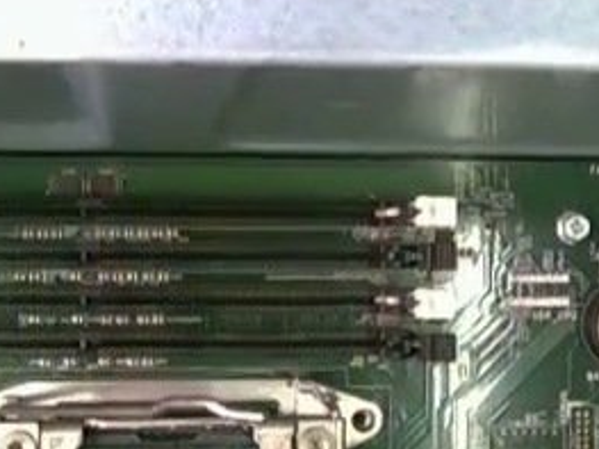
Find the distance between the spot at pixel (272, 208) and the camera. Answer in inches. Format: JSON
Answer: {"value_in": 8.6}
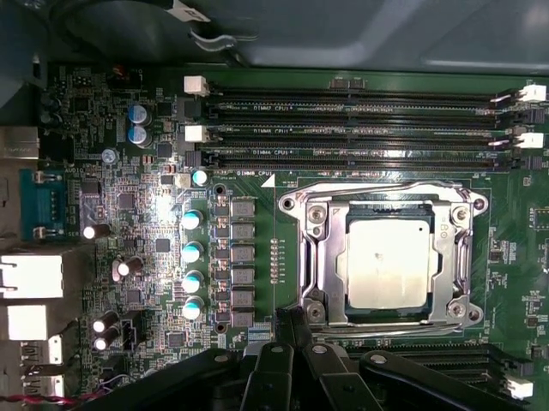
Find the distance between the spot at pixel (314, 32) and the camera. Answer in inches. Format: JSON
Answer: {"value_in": 5.3}
